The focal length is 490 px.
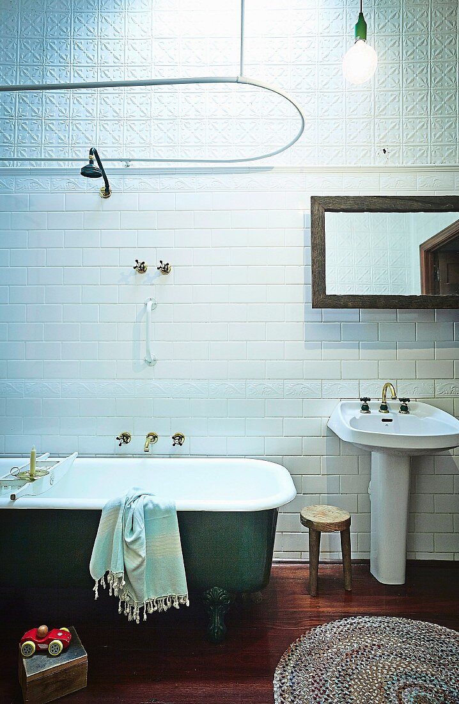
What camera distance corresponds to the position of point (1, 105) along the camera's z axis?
3.09 m

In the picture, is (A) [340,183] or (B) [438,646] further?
(A) [340,183]

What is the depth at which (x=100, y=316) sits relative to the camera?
3029 mm

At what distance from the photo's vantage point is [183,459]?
284 centimetres

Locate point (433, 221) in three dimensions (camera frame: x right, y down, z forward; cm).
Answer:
(123, -79, 293)

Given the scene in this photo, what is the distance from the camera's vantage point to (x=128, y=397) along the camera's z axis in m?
3.02

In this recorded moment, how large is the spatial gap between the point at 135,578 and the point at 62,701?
0.47 m

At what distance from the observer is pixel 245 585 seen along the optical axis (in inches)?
86.3

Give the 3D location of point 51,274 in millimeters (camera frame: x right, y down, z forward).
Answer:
(-1114, -482, 3043)

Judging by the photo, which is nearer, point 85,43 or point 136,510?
point 136,510

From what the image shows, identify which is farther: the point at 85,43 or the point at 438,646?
the point at 85,43

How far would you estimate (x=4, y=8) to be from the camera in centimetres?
310

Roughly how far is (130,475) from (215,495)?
51 centimetres

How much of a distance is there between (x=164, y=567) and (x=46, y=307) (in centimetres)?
176

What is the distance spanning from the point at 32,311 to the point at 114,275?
0.56m

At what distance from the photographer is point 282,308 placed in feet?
9.87

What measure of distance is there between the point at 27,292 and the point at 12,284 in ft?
0.37

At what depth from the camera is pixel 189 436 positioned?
3.00 metres

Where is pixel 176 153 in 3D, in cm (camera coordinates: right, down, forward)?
(-33, -124, 304)

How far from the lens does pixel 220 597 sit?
2.16 meters

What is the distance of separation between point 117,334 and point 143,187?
931 mm
